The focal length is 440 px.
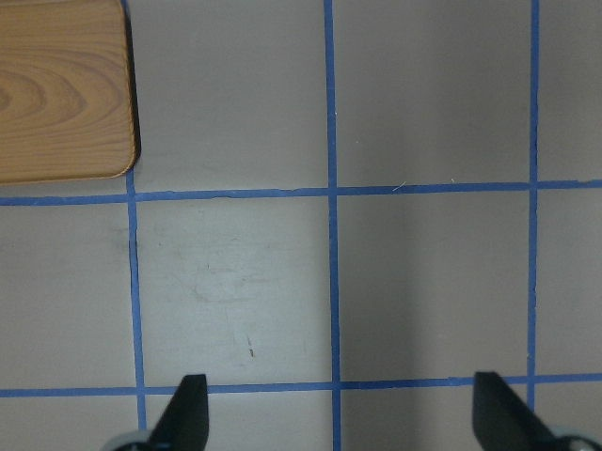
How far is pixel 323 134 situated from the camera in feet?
1.69

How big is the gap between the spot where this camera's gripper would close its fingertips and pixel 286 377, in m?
0.40

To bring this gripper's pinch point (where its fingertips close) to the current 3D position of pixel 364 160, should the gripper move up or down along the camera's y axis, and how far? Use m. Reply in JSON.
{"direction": "up", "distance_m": 0.135}

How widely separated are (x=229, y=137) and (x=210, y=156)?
0.03m

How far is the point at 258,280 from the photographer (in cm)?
52.6

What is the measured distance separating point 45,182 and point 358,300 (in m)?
0.40

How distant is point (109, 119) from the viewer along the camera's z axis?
1.673ft

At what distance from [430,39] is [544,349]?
0.40 m

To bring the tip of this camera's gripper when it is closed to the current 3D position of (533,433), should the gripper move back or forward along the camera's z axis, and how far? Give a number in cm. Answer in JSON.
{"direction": "back", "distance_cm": 5.0}

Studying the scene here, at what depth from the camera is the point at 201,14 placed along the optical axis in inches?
19.93

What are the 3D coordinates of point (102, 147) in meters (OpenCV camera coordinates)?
(-0.238, -0.090, 0.511)

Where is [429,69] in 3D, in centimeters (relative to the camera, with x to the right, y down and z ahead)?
(14.6, -18.3, 51.0)

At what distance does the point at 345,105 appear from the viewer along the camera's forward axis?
51.3 cm

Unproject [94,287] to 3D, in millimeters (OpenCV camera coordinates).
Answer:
(-255, 76, 526)

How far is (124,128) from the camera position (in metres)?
0.51

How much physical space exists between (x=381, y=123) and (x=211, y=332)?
324mm

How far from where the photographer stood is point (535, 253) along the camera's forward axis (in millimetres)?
525

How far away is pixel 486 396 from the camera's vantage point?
0.14 metres

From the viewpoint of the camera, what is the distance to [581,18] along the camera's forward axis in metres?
0.51

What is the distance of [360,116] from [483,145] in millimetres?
151

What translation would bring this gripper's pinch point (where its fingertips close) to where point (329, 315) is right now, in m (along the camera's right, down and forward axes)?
(0.018, 0.052, 0.369)

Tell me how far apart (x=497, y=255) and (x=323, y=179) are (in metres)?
0.23
